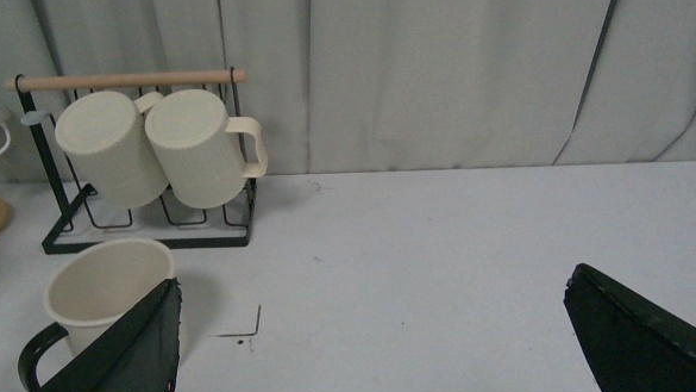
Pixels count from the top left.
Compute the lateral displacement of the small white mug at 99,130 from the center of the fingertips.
8.1 in left
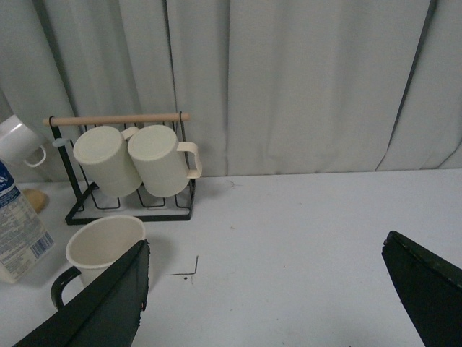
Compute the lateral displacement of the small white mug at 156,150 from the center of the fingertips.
4.7 in left
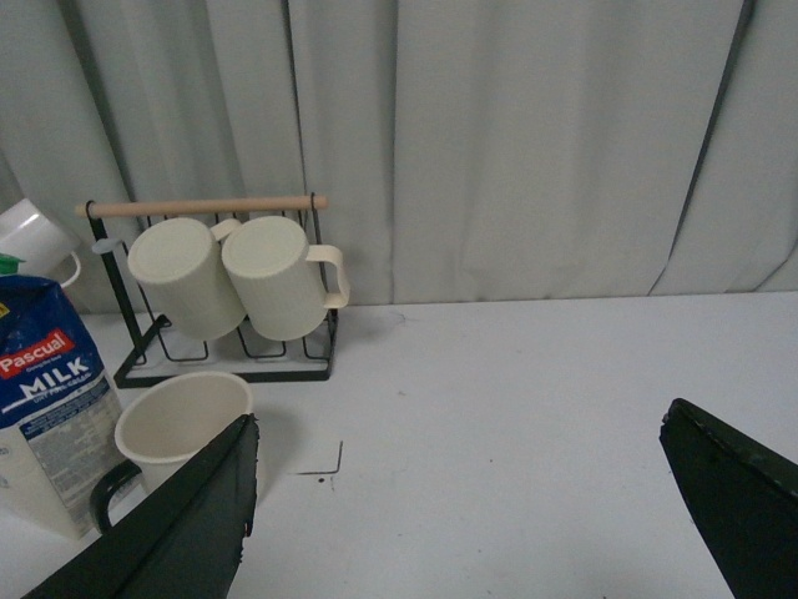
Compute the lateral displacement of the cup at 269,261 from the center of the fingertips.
4.7 in left
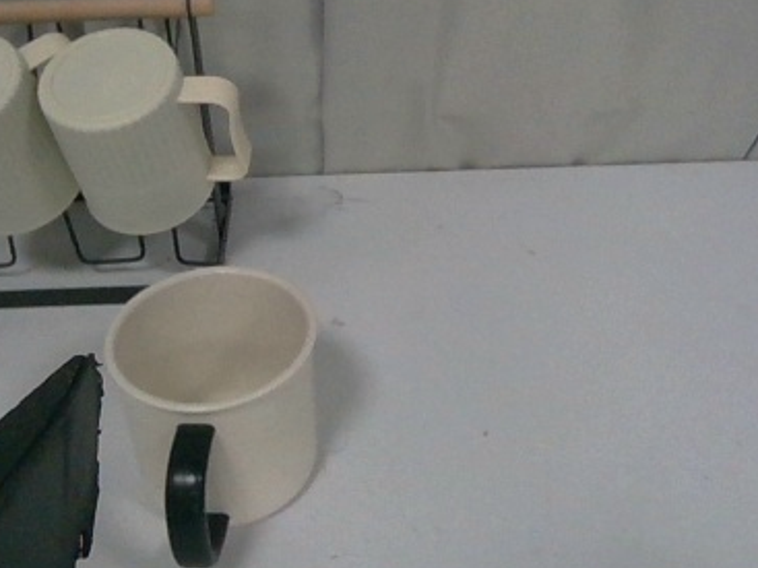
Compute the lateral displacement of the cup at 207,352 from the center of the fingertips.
3.0 in left
